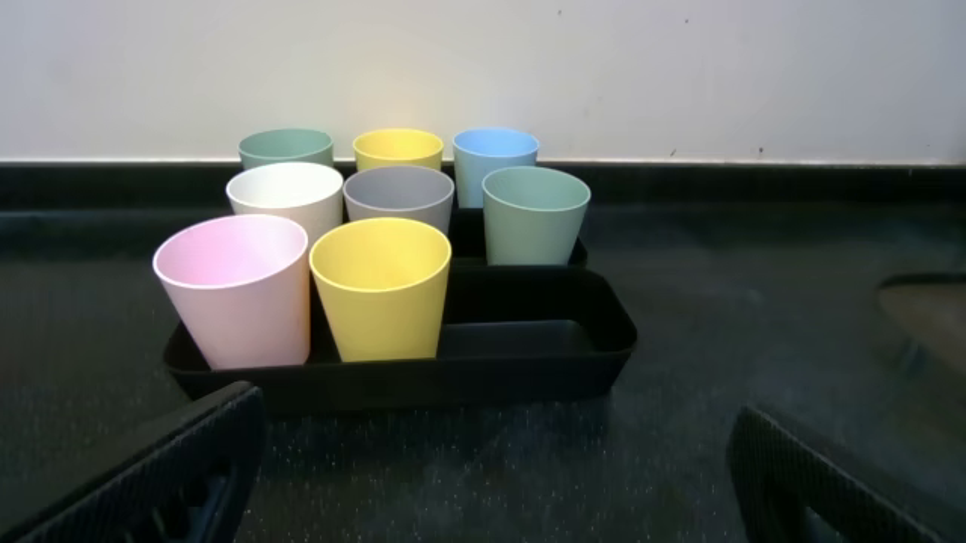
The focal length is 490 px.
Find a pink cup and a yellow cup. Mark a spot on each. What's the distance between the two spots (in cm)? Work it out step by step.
Pink cup: at (233, 263), depth ≈ 28.5 cm
Yellow cup: at (381, 257), depth ≈ 29.6 cm
Gap in the image plane ≈ 8.5 cm
Depth gap = 29.6 − 28.5 = 1.1 cm
Straight-line distance = √(gap in the image plane² + depth gap²) = √(8.5² + 1.1²) = 8.6 cm
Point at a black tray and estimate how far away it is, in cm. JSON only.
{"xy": [538, 338], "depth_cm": 33.4}
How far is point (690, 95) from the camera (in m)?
0.489
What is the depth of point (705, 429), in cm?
28.0
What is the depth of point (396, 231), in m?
0.291
